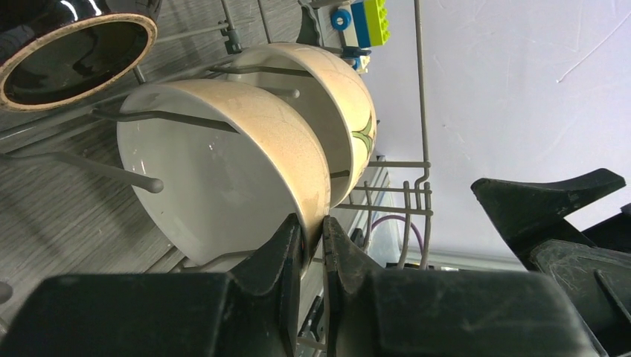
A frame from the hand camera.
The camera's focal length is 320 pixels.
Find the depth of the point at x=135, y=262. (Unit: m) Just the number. 0.213
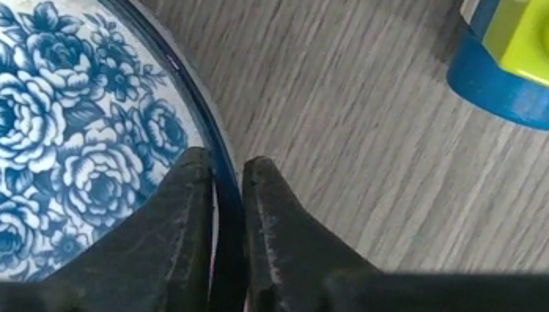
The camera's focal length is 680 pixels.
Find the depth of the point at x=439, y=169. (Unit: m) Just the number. 0.170
